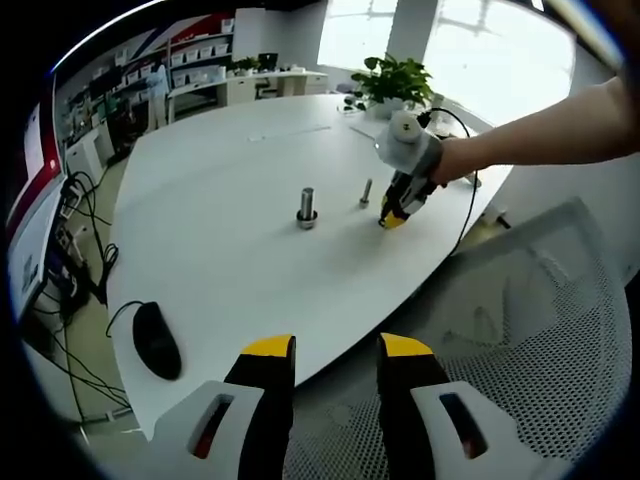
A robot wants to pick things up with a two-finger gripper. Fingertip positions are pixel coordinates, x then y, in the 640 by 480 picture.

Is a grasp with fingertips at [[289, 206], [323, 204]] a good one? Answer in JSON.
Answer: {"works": true}

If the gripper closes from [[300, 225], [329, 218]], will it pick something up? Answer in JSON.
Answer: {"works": false, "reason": "misses"}

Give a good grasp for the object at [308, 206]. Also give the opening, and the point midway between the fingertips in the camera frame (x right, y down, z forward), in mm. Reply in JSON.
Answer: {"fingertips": [[293, 209], [320, 204]], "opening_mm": 46, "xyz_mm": [-41, -57, 328]}

